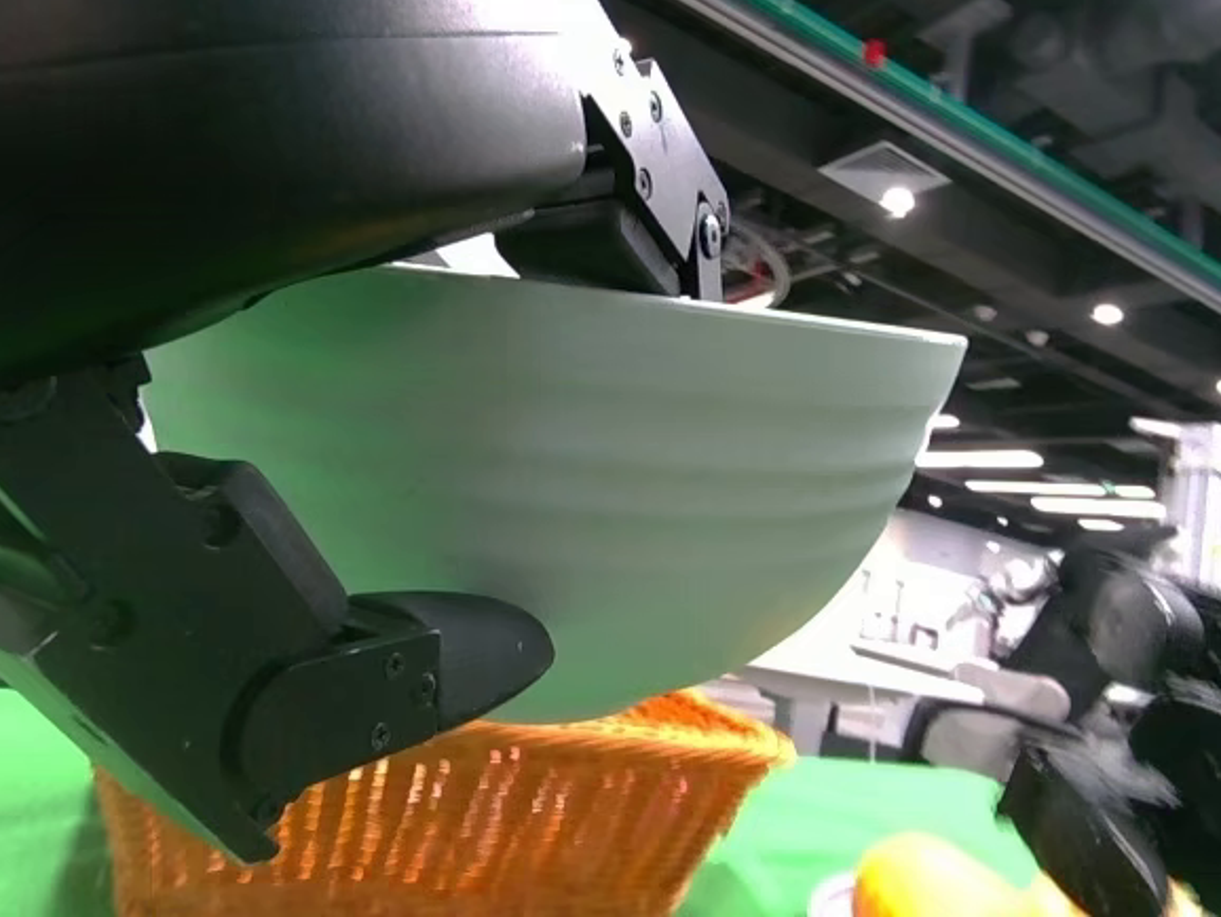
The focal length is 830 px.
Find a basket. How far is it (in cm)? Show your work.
Location: (465, 814)
Edge pixels: (114, 883), (746, 794)
Apparent size = sqrt((746 - 114)^2 + (883 - 794)^2) = 638 px
Actual size ≈ 23.7 cm
Depth = focal length * actual size / apparent size = 830 * 23.7 / 638 = 30.8 cm
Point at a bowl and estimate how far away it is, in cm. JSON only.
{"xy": [613, 474], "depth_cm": 11.2}
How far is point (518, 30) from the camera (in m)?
0.072
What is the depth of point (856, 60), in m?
3.216
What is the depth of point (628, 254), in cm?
11.3
